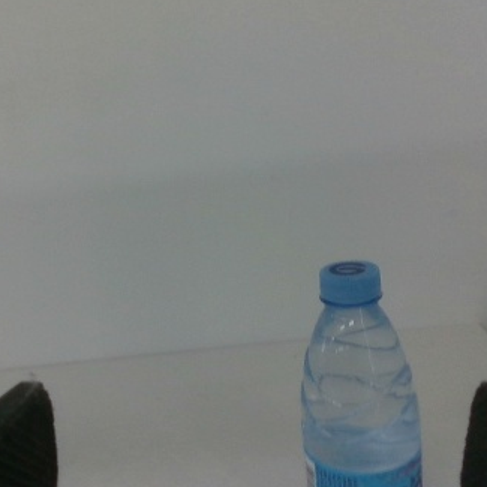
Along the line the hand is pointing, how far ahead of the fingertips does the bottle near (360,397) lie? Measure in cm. Approximately 20.6 centimetres.
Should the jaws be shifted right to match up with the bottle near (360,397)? Yes.
